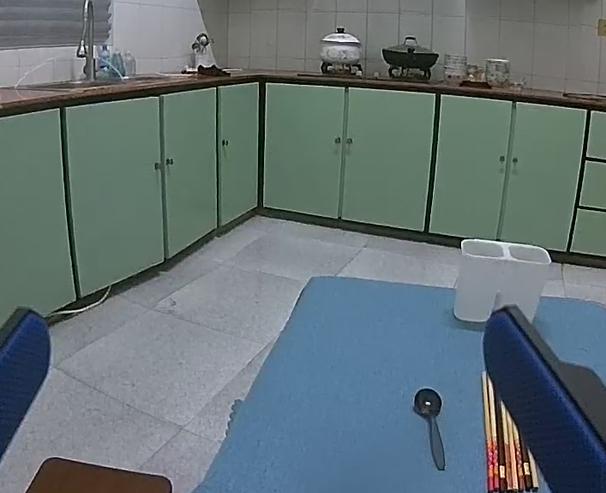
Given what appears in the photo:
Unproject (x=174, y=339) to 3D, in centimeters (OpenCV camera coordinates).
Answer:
(-42.3, 31.7, 171.2)

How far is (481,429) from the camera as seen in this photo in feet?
2.00

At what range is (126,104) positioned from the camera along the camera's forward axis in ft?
5.89

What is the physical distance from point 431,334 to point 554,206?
1.82 meters

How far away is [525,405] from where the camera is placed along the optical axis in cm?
10.7

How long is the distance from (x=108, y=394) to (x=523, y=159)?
2.01 m

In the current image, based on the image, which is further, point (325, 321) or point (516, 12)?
point (516, 12)

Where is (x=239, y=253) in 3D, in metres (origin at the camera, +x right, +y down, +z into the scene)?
(-0.295, 0.034, 2.453)

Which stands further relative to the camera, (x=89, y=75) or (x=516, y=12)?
(x=516, y=12)

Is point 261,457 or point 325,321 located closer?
point 261,457

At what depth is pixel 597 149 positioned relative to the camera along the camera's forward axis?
2.15 metres

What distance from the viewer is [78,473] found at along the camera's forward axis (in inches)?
32.65

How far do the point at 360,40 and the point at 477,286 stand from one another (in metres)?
2.46

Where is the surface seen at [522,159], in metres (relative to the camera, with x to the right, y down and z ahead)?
(1.041, -0.383, 2.311)

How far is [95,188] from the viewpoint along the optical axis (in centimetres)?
174.5

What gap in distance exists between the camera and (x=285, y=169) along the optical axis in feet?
9.29

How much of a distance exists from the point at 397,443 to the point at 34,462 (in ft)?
3.12

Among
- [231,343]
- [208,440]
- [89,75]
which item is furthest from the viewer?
[89,75]

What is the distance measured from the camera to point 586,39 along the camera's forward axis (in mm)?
2433

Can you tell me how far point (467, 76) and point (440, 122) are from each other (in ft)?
1.02

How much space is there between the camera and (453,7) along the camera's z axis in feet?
8.76

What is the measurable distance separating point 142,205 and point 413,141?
1.32 metres

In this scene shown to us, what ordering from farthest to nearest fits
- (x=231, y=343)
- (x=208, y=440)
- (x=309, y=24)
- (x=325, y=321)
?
(x=309, y=24), (x=231, y=343), (x=208, y=440), (x=325, y=321)
